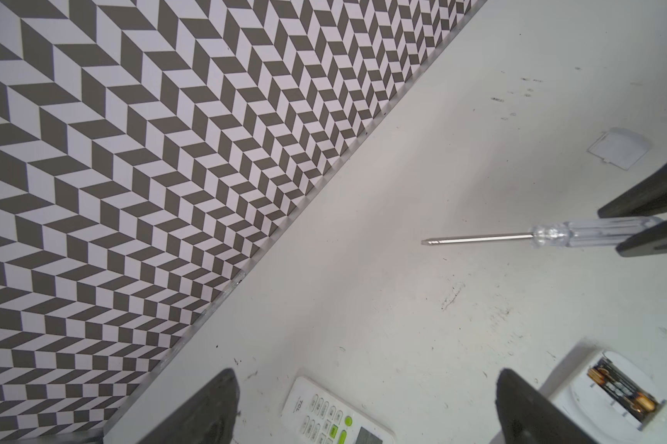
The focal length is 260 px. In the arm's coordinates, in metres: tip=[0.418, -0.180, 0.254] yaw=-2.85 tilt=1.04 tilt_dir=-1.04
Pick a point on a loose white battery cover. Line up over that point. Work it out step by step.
Loose white battery cover: at (620, 147)
Going straight down, the gripper lands at: (438, 389)
Gap right in the picture ≈ 0.260 m
Gap up in the picture ≈ 0.244 m
Picture right, in the arm's axes = (cos(yaw), sin(yaw)) = (cos(-2.85), sin(-2.85)) = (-0.958, -0.287)
Picture up, in the arm's axes = (-sin(yaw), cos(yaw)) = (0.287, -0.958)
Move = gap right × picture right + gap up × picture up = 0.260 × (-0.958, -0.287) + 0.244 × (0.287, -0.958) = (-0.179, -0.308) m
New position = tip + move = (0.418, -0.180) + (-0.179, -0.308) = (0.239, -0.488) m
Length of the move = √((-0.179)² + (-0.308)²) = 0.356 m
Lined up to begin with (within 0.02 m)? 0.356 ≥ 0.02, so no
